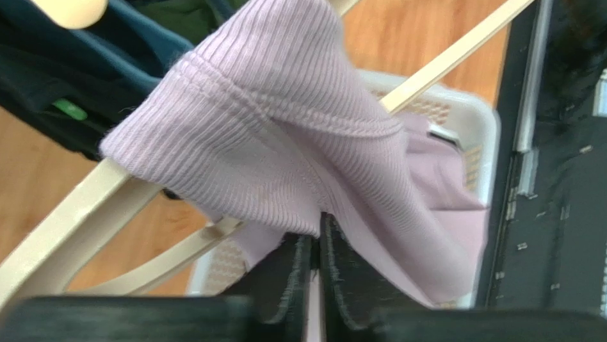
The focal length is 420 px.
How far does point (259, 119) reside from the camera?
10.5cm

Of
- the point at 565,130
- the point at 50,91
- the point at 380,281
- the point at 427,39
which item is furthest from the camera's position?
the point at 427,39

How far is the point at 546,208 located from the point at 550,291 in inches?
3.83

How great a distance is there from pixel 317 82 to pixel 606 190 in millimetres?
528

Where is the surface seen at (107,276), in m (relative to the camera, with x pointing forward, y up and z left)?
(0.540, -0.135, 0.252)

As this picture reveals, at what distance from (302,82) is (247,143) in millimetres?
21

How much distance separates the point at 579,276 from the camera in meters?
0.465

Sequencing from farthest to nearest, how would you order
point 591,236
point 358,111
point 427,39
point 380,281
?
point 427,39 > point 591,236 > point 358,111 > point 380,281

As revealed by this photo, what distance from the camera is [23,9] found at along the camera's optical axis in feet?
0.873

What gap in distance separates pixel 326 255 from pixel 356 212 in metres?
0.040

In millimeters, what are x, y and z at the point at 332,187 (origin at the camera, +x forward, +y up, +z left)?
(133, -5, -9)

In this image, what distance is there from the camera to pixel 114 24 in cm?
29.3

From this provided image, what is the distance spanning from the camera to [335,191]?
134mm

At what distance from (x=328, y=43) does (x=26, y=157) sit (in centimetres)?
63.7

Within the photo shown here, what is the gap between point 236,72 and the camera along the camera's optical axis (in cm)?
9.8

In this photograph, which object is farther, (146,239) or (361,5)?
(361,5)

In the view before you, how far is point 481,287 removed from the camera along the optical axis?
19.16 inches

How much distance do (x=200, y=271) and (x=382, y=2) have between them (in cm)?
44.9

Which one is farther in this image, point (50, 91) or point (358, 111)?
point (50, 91)

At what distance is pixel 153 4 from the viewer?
1.728 feet

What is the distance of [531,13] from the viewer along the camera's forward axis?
571 mm

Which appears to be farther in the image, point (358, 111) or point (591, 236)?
point (591, 236)

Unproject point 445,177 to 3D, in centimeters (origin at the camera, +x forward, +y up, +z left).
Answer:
(41.2, -0.6, -14.3)
